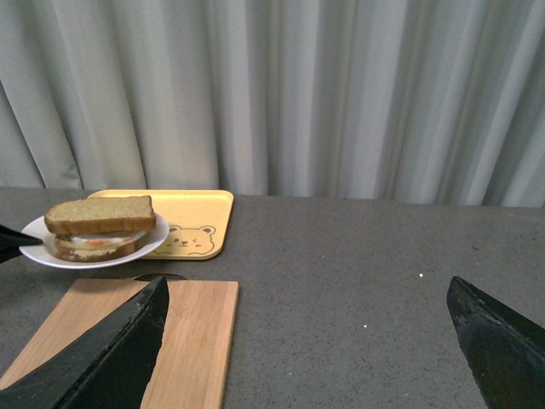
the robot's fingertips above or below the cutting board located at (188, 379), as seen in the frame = above
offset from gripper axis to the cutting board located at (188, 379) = 9.6cm left, 26.1cm down
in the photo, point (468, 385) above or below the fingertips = below
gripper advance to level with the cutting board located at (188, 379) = 13.9cm
